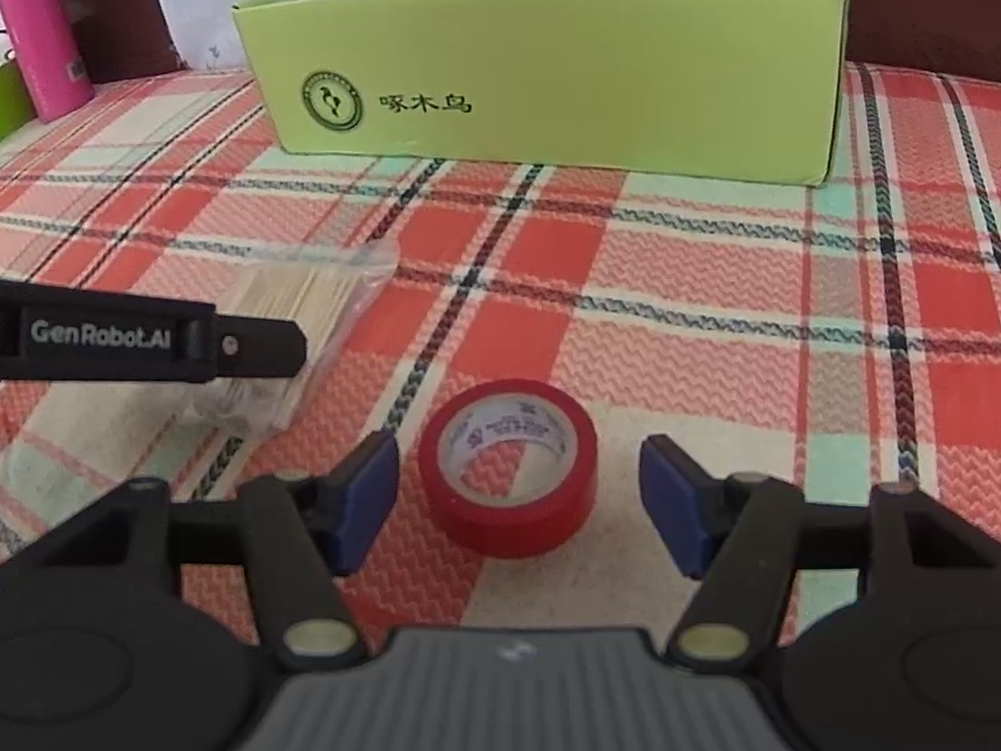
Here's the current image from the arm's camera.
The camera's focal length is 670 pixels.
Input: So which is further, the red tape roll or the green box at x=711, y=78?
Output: green box
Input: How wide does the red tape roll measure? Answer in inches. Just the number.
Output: 1.6
